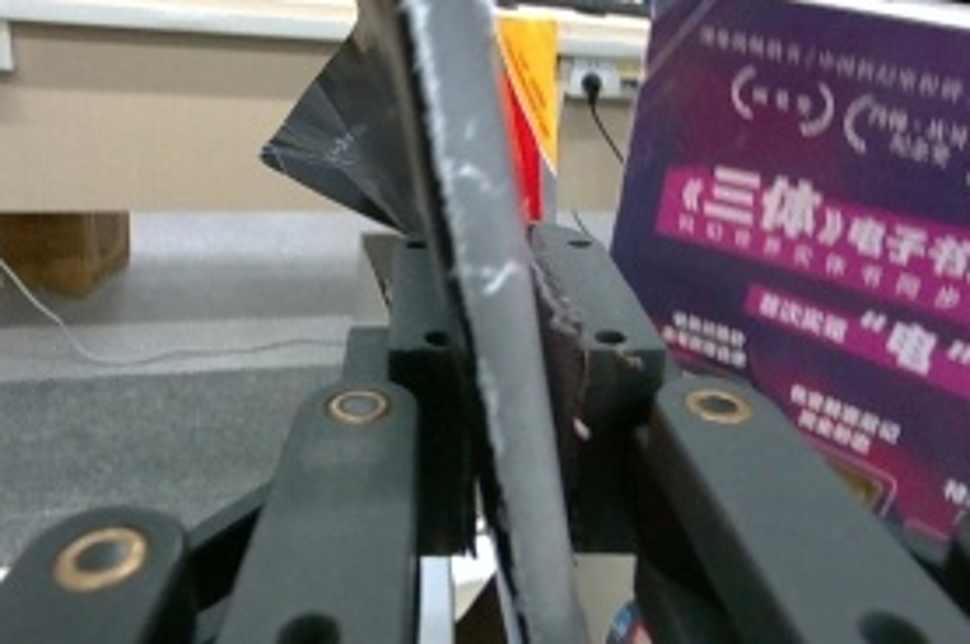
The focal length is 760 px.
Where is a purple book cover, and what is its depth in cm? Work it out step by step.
Position in the image: (915, 285)
Opposite edges: (881, 479), (952, 15)
Apparent size = sqrt((952 - 881)^2 + (479 - 15)^2) = 469 px
Actual size ≈ 12.6 cm
Distance = focal length * actual size / apparent size = 760 * 12.6 / 469 = 20.4 cm
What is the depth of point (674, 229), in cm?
25.9
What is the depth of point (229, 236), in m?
2.12
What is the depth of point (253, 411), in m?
1.44
